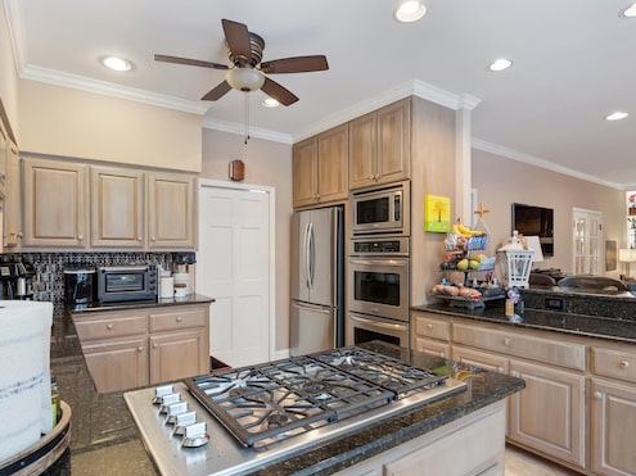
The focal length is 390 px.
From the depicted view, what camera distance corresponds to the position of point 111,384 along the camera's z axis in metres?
2.85

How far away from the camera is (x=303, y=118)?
3.88 m

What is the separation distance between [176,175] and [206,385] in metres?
2.62

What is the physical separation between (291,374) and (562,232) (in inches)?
240

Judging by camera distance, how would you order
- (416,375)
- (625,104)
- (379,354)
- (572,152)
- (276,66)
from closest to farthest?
(416,375), (379,354), (276,66), (625,104), (572,152)

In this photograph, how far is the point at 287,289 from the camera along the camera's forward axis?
4429 millimetres

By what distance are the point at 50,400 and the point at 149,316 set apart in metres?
2.33

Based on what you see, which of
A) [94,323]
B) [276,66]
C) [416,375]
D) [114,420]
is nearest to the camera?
[114,420]

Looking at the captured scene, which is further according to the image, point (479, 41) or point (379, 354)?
point (479, 41)

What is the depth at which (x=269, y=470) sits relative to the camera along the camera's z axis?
0.78 meters

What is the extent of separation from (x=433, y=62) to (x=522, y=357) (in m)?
2.03

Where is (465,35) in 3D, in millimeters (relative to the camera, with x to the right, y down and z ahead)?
(890, -1219, 2377)

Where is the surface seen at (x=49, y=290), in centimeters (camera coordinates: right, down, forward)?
(-219, 43, 316)

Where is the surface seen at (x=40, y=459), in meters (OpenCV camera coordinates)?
(-0.53, 0.43, 0.73)

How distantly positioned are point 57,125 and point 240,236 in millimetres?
1858

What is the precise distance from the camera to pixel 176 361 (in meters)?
3.13

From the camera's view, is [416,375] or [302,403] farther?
[416,375]

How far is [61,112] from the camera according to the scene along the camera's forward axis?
2.93 meters

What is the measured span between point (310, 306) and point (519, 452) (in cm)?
220

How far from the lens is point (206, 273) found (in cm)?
394

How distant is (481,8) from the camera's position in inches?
83.5

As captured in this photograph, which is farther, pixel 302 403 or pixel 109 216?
pixel 109 216

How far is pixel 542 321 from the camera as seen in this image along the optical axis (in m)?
2.44
